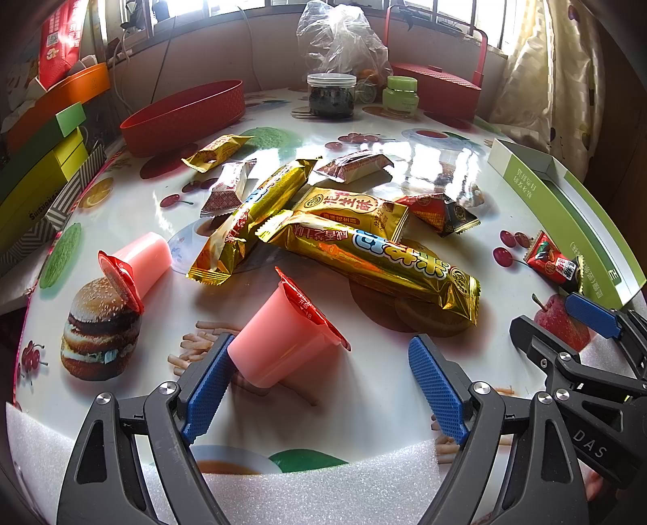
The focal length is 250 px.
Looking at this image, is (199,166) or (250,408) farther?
(199,166)

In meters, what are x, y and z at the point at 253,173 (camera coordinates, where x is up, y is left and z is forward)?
(0.091, 0.063, 0.212)

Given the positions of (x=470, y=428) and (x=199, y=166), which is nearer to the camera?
(x=470, y=428)

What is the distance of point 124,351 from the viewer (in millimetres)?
112

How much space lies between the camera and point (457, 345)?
0.118m

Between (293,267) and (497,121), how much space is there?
0.821 m

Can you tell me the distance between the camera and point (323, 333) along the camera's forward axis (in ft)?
0.302

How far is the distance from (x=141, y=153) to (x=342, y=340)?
0.368m

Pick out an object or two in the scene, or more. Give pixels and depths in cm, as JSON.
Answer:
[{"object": "red foil lid", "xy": [305, 304], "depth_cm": 8.8}, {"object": "red oval tray", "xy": [182, 115], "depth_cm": 23.4}]

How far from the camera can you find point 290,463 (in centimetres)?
8.6

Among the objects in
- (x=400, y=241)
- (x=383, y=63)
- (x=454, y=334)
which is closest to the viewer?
(x=454, y=334)

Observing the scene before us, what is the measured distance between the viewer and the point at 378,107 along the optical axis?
0.350 meters

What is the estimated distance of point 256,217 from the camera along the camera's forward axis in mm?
147

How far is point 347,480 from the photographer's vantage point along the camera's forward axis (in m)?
0.078

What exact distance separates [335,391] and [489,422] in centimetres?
7.2

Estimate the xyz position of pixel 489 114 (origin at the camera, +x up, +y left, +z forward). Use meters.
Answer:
(0.506, -0.542, 0.544)

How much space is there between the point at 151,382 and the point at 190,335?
3.7 cm

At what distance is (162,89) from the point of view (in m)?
0.373
